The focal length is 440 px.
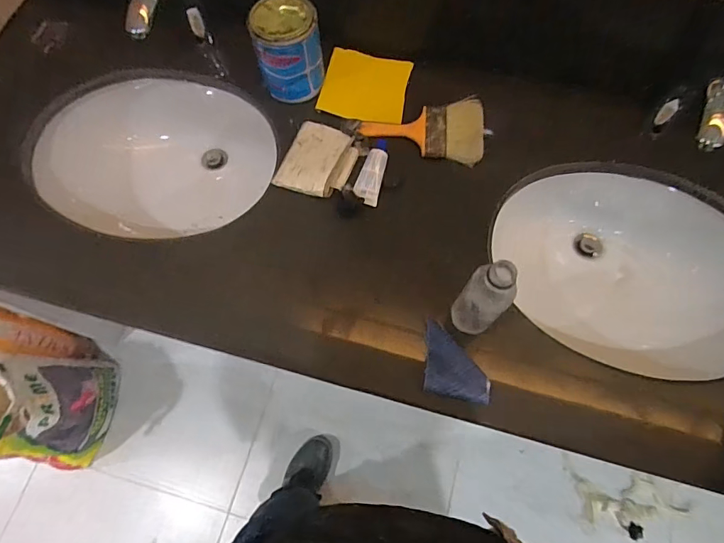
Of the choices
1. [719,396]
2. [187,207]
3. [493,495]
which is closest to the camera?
[719,396]

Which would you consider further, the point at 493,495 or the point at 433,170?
the point at 493,495

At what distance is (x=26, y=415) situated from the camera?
1.005 m

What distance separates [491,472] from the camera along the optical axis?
1.308 m

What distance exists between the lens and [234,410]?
1412 mm

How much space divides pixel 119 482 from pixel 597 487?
1.439 metres

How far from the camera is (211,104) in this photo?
956 mm

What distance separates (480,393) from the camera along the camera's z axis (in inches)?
23.22

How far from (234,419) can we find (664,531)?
129.8 cm

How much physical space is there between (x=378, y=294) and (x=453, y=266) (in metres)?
0.123

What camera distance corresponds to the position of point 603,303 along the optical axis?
882mm

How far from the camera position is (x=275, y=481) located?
1331 millimetres

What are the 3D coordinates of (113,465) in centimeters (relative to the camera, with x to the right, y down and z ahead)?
(-76.6, 60.0, 136.7)

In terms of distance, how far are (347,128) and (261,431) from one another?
1.025m

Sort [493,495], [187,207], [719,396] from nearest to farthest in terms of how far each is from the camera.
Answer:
1. [719,396]
2. [187,207]
3. [493,495]

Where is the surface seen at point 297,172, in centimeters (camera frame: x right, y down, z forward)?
(-10.5, -16.1, 71.9)

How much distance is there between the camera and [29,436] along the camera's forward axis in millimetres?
1027

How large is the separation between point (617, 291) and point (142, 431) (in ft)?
4.582

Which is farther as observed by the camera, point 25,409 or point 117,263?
point 25,409

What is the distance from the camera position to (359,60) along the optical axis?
78.9 centimetres

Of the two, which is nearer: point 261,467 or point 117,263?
point 117,263

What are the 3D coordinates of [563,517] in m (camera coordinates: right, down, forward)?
(0.588, 0.717, 1.293)

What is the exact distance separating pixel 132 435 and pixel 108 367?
227 millimetres
